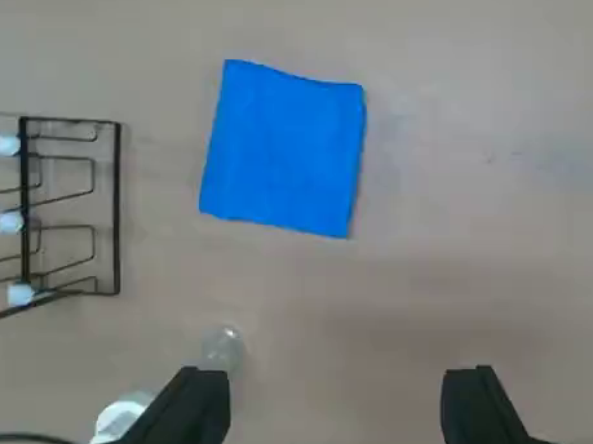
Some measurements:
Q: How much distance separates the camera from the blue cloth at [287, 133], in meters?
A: The range from the camera to the blue cloth at [287, 133] is 0.585 m.
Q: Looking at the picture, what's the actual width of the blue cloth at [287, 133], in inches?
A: The blue cloth at [287, 133] is roughly 7.0 in across.
